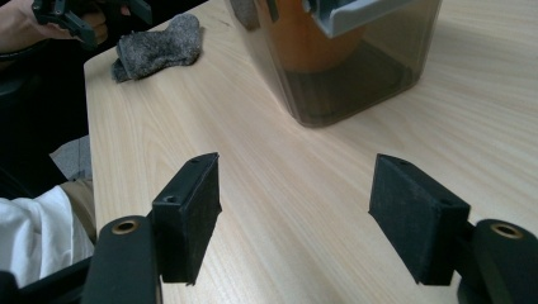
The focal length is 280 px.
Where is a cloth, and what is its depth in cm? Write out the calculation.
Location: (157, 43)
Opposite edges: (118, 58), (202, 34)
Span in pixels = √((202 - 118)² + (58 - 34)²) = 87 px
True span ≈ 13.7 cm
Distance = focal length × true span / span in pixels = 280 × 13.7 / 87 = 44.1 cm
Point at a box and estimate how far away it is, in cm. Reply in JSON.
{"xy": [343, 57], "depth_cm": 19.6}
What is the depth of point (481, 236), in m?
0.06
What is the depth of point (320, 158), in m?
0.22
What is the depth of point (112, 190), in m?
0.27
